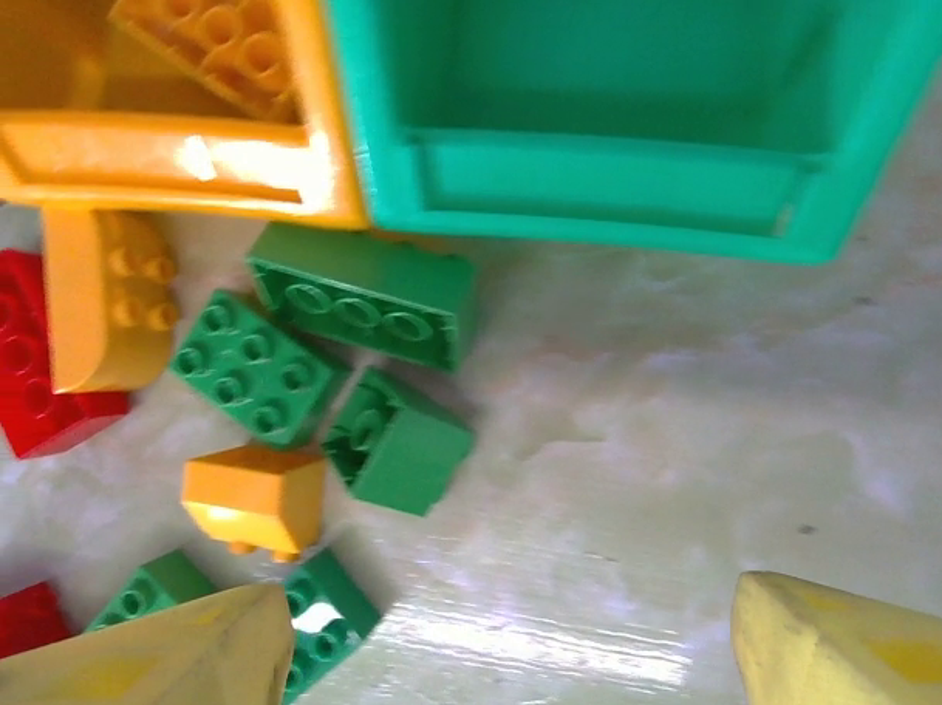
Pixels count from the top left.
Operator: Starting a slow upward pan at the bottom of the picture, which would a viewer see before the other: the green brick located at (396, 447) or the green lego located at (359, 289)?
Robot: The green brick
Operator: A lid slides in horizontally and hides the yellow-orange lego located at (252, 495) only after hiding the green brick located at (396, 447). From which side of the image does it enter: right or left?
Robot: Right
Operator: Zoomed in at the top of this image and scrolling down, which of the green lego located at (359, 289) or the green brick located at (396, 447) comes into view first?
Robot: The green lego
